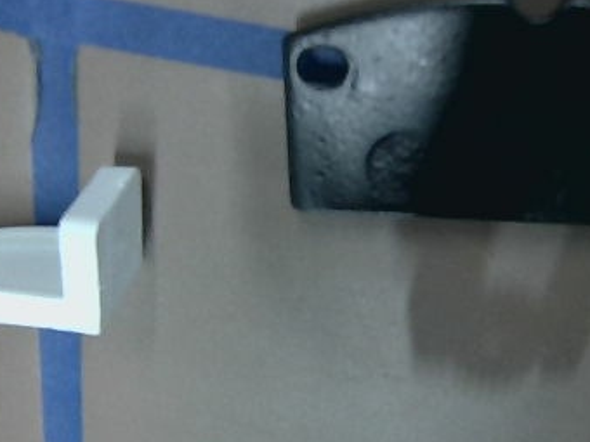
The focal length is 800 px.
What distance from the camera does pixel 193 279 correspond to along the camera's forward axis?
0.182 metres

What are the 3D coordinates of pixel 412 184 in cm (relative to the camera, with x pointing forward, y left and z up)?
(15.1, -2.2, 0.7)

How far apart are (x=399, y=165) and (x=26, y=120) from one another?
0.257ft

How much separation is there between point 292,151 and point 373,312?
45 mm

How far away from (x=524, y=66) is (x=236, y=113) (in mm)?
58

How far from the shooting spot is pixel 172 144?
170mm

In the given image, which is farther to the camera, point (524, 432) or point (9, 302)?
point (524, 432)

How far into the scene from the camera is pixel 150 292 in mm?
186

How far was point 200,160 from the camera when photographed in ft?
0.557

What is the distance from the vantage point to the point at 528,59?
0.138 metres

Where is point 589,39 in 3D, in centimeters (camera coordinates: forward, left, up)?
(13.5, -5.1, 3.2)

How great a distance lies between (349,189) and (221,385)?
65mm

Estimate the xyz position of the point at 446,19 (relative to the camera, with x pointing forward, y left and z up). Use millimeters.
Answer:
(139, -26, 35)

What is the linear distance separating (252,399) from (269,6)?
9.2 centimetres

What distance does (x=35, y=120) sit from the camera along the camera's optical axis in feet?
0.569

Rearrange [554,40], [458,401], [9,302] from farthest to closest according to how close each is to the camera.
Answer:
[458,401]
[9,302]
[554,40]

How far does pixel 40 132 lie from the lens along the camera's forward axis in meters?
0.174

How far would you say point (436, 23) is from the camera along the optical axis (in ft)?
0.457

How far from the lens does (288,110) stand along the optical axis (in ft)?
0.495

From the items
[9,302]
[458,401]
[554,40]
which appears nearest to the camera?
[554,40]

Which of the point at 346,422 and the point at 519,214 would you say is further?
the point at 346,422

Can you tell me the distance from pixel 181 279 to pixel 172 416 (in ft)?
0.127

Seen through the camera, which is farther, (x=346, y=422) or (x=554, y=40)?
(x=346, y=422)
